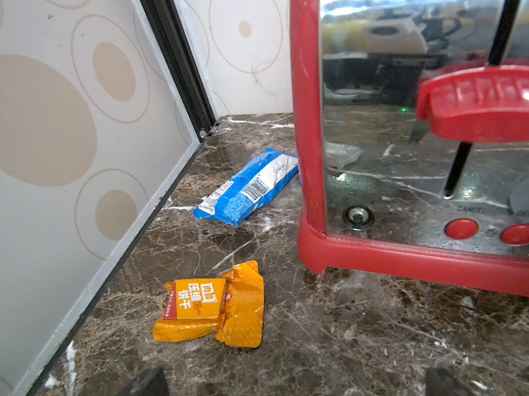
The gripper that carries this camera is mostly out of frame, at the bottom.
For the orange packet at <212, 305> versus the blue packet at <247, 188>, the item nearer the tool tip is the orange packet.
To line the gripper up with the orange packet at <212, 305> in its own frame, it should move 5.9 cm to the left and 4.4 cm down.
